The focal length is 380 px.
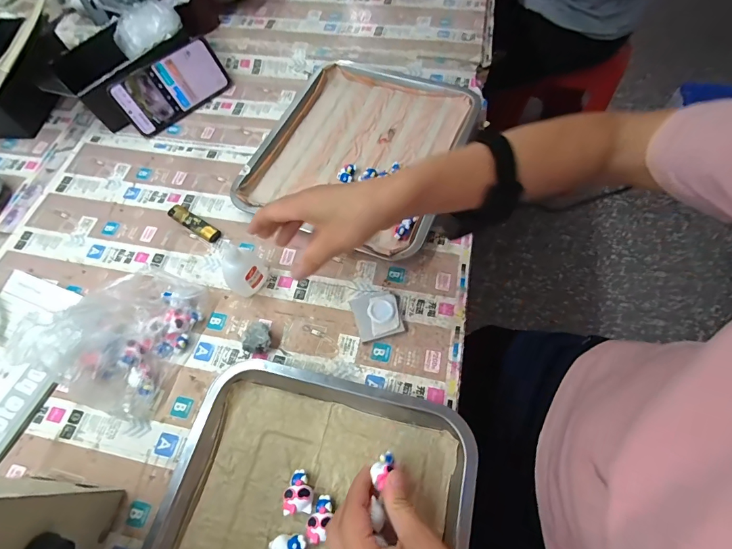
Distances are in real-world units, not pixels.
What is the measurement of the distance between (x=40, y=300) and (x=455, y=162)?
0.492 m

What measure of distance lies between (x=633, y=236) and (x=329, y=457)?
123.6 centimetres

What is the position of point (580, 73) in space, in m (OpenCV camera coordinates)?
(0.506, -0.476, 0.901)

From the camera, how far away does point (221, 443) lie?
0.366 m

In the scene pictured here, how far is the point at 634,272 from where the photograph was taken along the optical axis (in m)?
1.147

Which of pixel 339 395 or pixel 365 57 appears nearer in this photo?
pixel 339 395

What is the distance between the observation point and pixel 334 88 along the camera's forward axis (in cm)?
59.3

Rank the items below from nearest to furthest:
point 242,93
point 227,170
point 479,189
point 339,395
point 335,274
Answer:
point 479,189
point 339,395
point 335,274
point 227,170
point 242,93

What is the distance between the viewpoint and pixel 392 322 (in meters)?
0.407

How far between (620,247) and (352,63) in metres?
1.031

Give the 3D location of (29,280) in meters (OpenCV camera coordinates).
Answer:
(-0.404, 0.008, 0.457)

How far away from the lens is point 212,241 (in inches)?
18.95

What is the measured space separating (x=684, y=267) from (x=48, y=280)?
152.1 centimetres

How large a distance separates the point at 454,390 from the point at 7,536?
0.351 m

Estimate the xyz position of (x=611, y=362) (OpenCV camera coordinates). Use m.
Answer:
(0.267, 0.095, 0.414)

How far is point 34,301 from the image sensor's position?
17.63 inches

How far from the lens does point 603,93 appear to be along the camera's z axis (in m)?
1.047

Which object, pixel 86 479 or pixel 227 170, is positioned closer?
pixel 86 479

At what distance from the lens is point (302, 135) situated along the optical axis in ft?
1.805

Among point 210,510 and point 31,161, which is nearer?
point 210,510

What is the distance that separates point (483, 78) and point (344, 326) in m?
0.432

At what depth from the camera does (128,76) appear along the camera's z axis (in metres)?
0.533

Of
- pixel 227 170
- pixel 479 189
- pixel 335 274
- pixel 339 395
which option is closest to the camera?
pixel 479 189
